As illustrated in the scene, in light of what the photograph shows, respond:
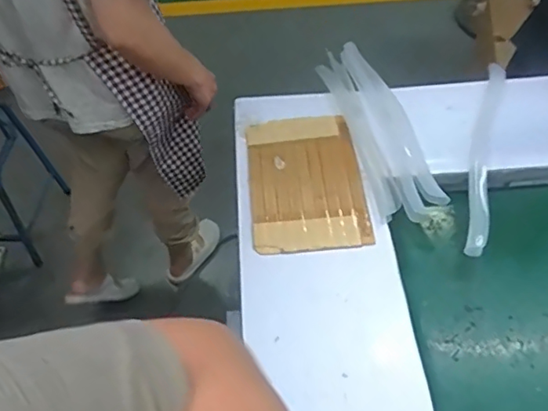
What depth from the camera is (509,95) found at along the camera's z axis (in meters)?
1.104

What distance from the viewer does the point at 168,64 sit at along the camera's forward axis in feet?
3.168

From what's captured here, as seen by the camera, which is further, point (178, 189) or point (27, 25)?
point (178, 189)

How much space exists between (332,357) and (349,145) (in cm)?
42.4

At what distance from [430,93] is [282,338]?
61.7cm

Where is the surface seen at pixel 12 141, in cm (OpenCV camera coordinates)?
(-84.9, -20.8, 178.8)

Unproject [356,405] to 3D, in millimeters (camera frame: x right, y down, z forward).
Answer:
(109, 266, 729)

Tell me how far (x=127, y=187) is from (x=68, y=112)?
54.4 cm

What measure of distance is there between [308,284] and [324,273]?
0.102 feet

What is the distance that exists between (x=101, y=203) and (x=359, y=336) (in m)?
1.074

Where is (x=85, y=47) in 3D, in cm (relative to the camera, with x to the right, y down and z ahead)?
(-33.2, -27.9, 97.1)

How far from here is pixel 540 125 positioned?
41.79 inches

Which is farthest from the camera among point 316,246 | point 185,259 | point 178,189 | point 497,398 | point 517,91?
point 185,259

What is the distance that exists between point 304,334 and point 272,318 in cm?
5.3

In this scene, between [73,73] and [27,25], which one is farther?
[73,73]

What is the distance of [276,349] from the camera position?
78.5 cm

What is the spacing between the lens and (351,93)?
112.6 cm

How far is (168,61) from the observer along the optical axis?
95.6cm

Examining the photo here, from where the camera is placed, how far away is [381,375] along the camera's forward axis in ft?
2.461

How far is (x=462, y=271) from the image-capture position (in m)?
0.921

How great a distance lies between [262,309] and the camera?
82.6 centimetres

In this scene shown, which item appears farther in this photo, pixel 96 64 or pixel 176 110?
pixel 176 110

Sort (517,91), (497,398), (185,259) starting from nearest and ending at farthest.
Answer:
(497,398) < (517,91) < (185,259)
